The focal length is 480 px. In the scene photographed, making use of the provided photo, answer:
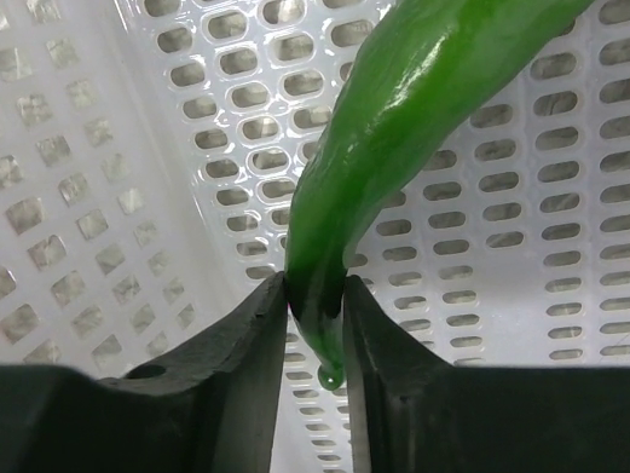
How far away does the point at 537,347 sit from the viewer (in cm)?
15.7

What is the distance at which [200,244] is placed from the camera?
15.6 centimetres

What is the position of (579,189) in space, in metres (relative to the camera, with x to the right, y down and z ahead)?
(0.074, -0.013, 0.129)

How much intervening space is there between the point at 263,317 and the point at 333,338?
0.047 m

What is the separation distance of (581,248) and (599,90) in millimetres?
46

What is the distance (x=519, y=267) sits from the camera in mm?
144

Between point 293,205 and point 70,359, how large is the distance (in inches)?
2.66

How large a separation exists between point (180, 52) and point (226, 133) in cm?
2.5

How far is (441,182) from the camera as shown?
0.135 m

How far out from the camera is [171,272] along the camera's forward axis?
0.149 meters

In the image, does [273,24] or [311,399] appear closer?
[273,24]

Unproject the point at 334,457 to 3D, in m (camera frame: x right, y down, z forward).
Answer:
(0.008, 0.094, 0.202)

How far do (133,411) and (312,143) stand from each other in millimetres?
102

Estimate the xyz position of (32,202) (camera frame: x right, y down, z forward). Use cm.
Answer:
(-6.6, -0.8, 11.2)

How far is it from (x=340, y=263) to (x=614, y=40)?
86mm

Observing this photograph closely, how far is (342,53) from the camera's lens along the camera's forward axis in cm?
12.3

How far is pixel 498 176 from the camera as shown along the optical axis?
0.131 metres

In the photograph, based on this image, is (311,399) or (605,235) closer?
(605,235)

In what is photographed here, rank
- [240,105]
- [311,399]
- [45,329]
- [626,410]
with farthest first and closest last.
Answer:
[311,399] > [240,105] > [45,329] > [626,410]

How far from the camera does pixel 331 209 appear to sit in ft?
0.372

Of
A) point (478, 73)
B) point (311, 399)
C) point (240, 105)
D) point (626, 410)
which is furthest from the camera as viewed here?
point (311, 399)

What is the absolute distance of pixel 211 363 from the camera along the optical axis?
0.081 m

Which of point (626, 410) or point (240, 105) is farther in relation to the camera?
point (240, 105)
